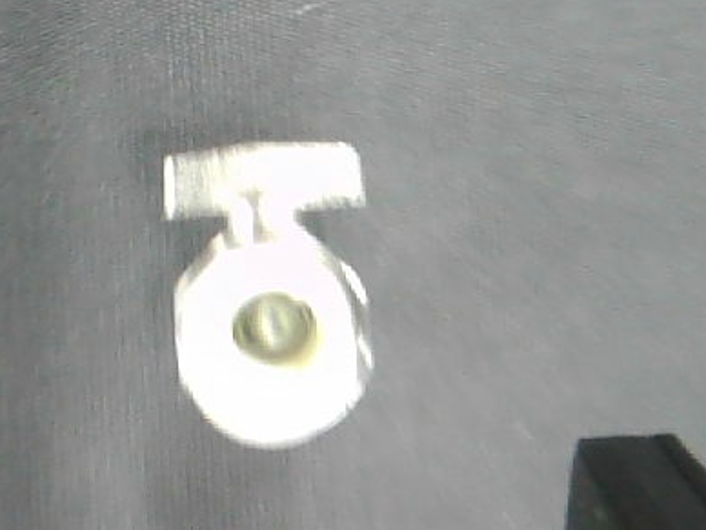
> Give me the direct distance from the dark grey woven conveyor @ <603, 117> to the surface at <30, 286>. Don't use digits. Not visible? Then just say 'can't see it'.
One hundred sixty millimetres
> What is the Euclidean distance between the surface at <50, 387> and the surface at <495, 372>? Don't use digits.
One hundred twenty-one millimetres
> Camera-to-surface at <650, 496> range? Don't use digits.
Ninety-eight millimetres
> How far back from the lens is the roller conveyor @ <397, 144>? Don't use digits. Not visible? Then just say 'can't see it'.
can't see it
